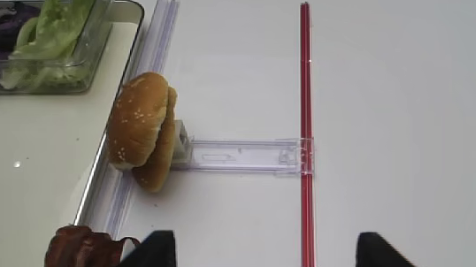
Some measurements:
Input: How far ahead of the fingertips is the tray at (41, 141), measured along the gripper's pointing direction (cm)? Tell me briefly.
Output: 27.5 centimeters from the fingertips.
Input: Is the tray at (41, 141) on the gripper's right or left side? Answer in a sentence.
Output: That's left.
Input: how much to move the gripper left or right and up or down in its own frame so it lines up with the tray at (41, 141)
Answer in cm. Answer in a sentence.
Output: You'd move 20.8 centimeters left and 7.7 centimeters down.
